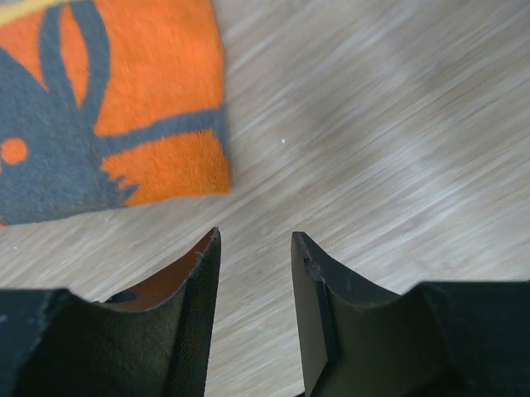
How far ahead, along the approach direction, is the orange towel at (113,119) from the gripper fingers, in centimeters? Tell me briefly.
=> To be level with the orange towel at (113,119), the gripper must still advance 7.9 cm.
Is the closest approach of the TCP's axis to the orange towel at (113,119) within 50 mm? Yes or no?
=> No.
